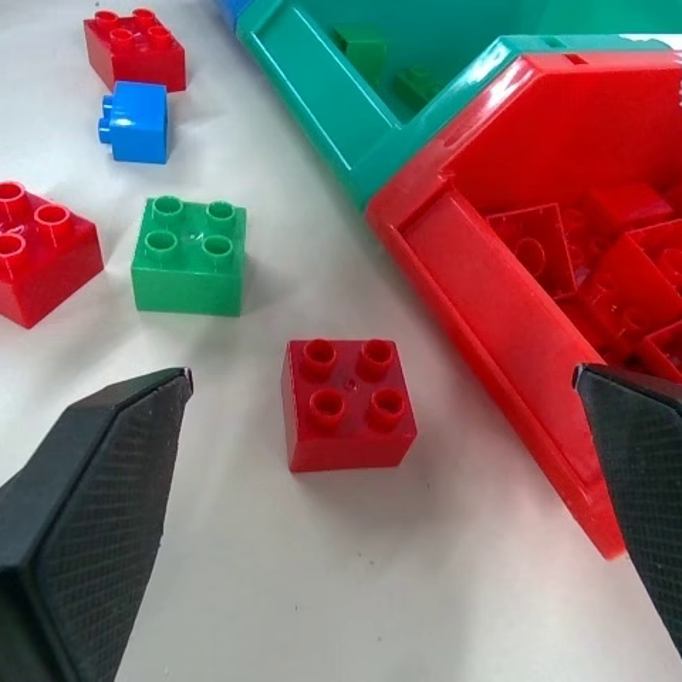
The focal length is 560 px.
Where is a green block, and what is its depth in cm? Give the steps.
Pixel: (189, 255)
Endpoints: (135, 251), (245, 259)
Apparent size = √((245 − 135)² + (259 − 251)²) = 110 px
Physical size ≈ 3.2 cm
Distance from the camera = focal length × physical size ÷ apparent size = 560 × 3.2 ÷ 110 = 16.3 cm
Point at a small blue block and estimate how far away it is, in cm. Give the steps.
Pixel: (132, 127)
Endpoints: (133, 83), (133, 161)
Apparent size = 161 − 83 = 78 px
Physical size ≈ 3.0 cm
Distance from the camera = focal length × physical size ÷ apparent size = 560 × 3.0 ÷ 78 = 21.5 cm
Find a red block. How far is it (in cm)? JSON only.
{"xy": [16, 252], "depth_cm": 14.8}
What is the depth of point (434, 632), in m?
0.14
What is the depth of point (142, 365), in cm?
16.6
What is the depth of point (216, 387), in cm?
16.6
